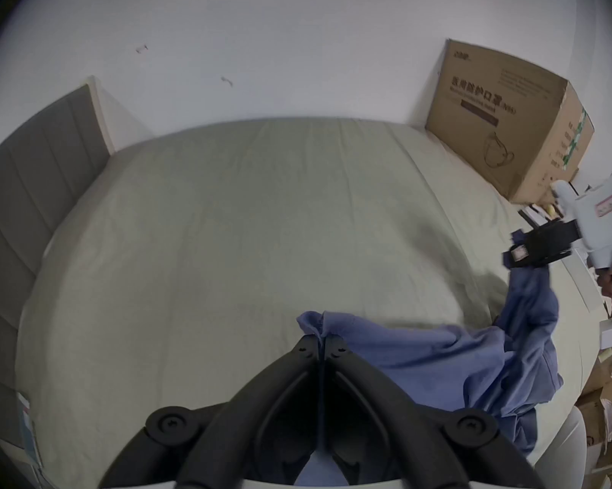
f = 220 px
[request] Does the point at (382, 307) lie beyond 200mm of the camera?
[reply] Yes
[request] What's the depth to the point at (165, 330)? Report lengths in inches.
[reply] I'd say 9.5in.
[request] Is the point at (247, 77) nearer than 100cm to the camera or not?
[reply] Yes
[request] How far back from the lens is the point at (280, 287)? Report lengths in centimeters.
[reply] 29.3cm.
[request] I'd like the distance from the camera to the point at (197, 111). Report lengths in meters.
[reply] That's 0.683m.
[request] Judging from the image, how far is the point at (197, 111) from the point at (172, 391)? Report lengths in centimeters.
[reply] approx 89.6cm
